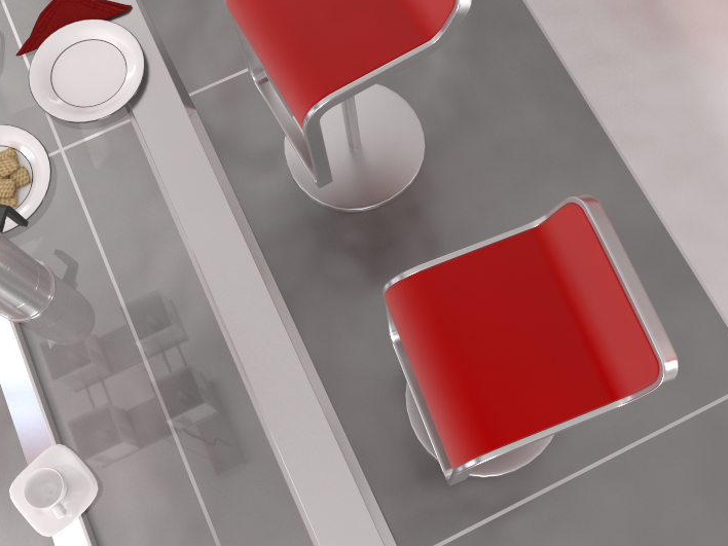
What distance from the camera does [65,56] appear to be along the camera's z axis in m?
1.71

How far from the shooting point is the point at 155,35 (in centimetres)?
235

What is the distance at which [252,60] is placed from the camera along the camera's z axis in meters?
2.38

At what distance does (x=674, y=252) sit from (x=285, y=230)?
1.11 metres

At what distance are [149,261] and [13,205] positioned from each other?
27 centimetres

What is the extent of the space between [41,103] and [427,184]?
49.8 inches

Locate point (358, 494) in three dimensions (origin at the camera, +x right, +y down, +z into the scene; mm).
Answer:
(-9, 347, 1450)

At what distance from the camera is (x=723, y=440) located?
7.91 ft

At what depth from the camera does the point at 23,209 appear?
1610 mm

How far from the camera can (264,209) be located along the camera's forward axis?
8.76 ft

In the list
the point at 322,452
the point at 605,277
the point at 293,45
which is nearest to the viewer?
the point at 322,452

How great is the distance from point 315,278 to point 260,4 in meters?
0.85

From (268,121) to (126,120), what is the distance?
1.12 meters

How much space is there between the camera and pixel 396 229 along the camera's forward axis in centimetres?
263

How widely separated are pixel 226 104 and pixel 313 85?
884 mm

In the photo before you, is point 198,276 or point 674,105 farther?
point 674,105

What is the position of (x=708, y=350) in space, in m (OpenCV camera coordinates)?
(0.94, 0.21, 2.48)

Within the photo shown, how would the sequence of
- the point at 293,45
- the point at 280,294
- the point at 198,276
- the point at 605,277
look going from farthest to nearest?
the point at 280,294
the point at 293,45
the point at 605,277
the point at 198,276

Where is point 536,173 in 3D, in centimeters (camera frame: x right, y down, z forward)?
(51, -29, 266)

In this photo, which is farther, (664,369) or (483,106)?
(483,106)

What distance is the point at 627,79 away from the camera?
8.95ft

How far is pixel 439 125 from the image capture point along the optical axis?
272 centimetres

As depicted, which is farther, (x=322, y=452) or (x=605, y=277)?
(x=605, y=277)
